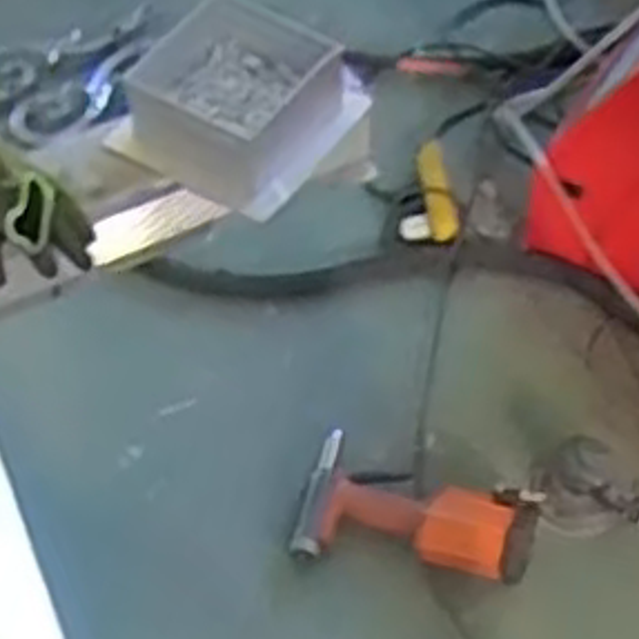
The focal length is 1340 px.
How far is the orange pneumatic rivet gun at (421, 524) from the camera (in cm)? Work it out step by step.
Edges: (304, 488), (533, 545)
True size ~ 27.9 cm
Apparent size = sqrt((533 - 304)**2 + (545 - 488)**2) = 236 px
Depth = focal length * true size / apparent size = 1340 * 27.9 / 236 = 158.4 cm
